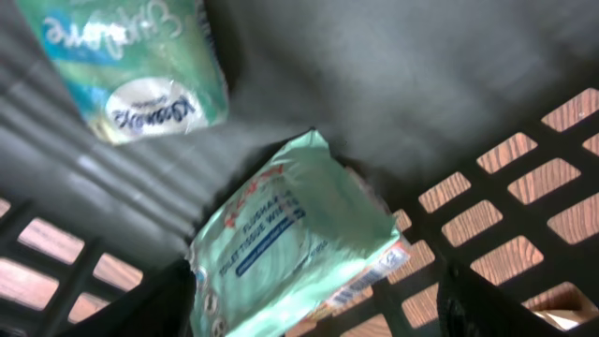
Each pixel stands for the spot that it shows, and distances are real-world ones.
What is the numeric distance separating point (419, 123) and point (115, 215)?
17.7 centimetres

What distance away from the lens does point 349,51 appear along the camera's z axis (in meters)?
0.142

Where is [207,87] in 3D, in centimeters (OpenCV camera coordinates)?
(-3.6, -3.2, 11.8)

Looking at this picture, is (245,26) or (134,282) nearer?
(245,26)

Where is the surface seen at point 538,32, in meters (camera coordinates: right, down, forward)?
(0.118, -0.068, 0.149)

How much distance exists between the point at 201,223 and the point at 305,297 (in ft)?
0.288

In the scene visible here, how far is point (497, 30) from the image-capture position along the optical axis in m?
0.146

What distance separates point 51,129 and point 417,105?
18.2 cm

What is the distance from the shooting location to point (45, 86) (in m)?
0.131

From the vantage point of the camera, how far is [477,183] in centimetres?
15.7

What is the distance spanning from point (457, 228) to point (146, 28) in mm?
159

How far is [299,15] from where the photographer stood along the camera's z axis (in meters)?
0.131

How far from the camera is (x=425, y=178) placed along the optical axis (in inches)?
7.10

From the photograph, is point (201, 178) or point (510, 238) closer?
point (510, 238)

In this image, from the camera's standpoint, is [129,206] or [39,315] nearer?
[39,315]

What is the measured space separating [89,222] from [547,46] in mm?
256

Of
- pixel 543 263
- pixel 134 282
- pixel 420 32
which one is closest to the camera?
pixel 543 263

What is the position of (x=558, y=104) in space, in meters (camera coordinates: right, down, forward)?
(0.133, -0.034, 0.155)

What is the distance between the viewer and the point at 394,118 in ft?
0.539

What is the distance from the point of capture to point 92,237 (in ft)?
0.529

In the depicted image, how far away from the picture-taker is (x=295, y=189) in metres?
0.145

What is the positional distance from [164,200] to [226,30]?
99mm

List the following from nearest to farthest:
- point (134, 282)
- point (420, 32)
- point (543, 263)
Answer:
point (543, 263), point (420, 32), point (134, 282)
